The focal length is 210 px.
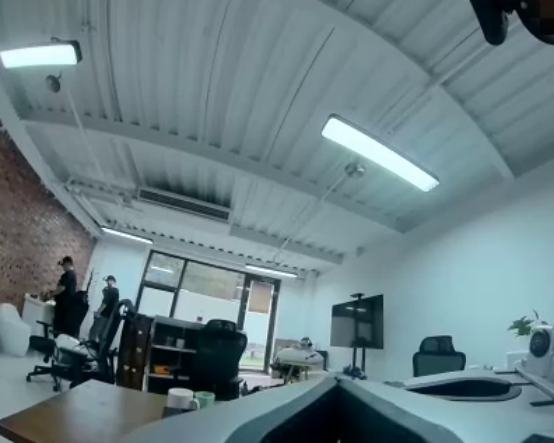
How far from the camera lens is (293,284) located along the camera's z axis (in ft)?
17.038

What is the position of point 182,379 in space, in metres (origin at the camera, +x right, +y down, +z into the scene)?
(-1.001, 1.412, 1.690)

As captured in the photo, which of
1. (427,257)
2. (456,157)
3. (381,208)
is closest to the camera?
(456,157)

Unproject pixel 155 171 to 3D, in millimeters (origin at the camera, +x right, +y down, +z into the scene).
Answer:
(-1737, -747, 3066)

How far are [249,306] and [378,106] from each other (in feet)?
15.845

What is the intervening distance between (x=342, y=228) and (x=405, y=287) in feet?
4.627

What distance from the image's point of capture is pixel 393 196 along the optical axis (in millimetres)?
2446

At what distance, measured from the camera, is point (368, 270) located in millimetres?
3271

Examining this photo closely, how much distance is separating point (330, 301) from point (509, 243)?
3.378m

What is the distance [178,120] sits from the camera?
89.09 inches

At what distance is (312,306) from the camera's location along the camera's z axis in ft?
15.412

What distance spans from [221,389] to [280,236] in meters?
2.852

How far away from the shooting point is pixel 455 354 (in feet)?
3.367

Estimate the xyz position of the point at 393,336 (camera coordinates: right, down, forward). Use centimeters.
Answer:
(149.6, 151.7, 221.3)

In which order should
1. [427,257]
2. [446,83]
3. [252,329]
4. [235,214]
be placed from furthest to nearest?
[252,329] → [235,214] → [427,257] → [446,83]

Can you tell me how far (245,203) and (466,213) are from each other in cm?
306.3

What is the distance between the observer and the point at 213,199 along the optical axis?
3464mm

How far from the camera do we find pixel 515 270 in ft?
3.596

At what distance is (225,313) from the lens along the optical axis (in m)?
4.877

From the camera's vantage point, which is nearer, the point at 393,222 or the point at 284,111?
the point at 284,111

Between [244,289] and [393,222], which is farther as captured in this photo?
[244,289]

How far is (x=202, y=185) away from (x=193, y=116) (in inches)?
45.80

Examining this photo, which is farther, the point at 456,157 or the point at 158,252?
the point at 158,252
